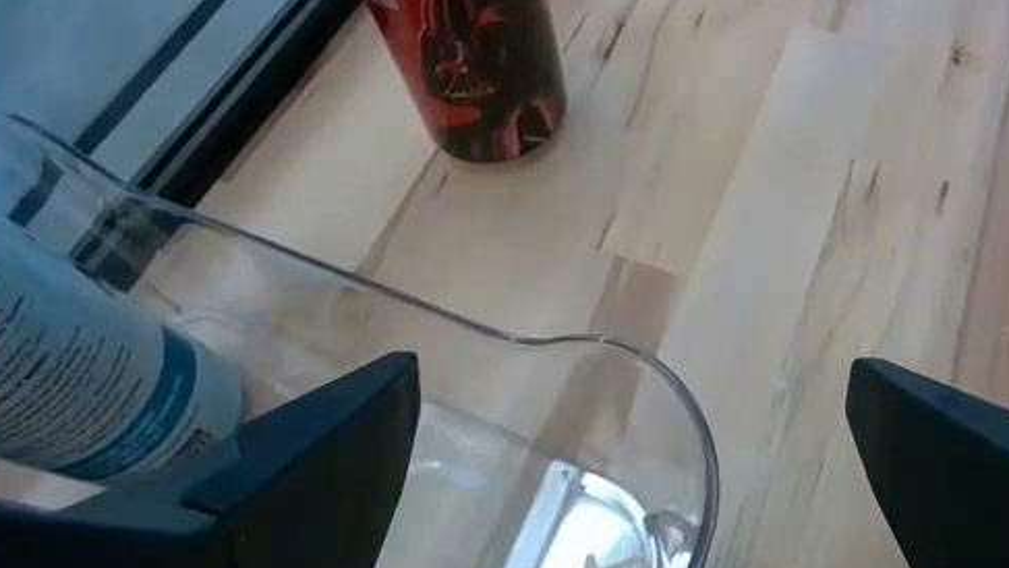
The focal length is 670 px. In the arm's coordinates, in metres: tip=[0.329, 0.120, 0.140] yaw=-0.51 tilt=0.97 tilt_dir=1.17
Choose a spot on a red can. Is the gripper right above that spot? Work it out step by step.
Red can: at (456, 19)
Where the gripper would land: (674, 565)
Gap right in the picture ≈ -0.056 m
Gap up in the picture ≈ 0.155 m
Picture right, in the arm's axes = (cos(yaw), sin(yaw)) = (cos(-0.51), sin(-0.51)) = (0.873, -0.488)
Picture up, in the arm's axes = (-sin(yaw), cos(yaw)) = (0.488, 0.873)
Move = gap right × picture right + gap up × picture up = -0.056 × (0.873, -0.488) + 0.155 × (0.488, 0.873) = (0.027, 0.163) m
Goal = tip + move = (0.329, 0.120) + (0.027, 0.163) = (0.356, 0.283) m
Distance to move = √(0.027² + 0.163²) = 0.165 m
Lined up (within 0.02 m)? 0.165 ≥ 0.02, so no
